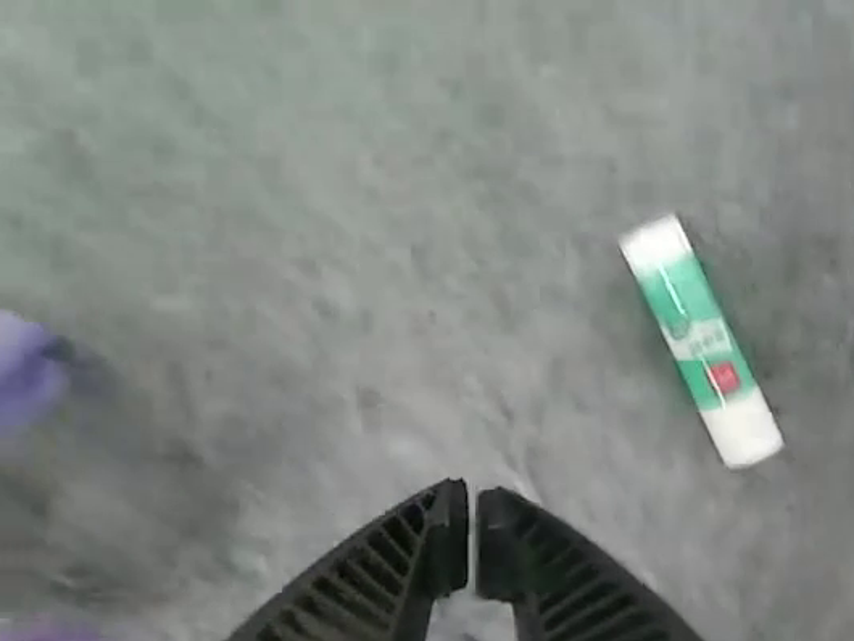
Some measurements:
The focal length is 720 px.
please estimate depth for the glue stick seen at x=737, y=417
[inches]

9

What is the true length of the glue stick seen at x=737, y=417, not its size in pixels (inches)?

3

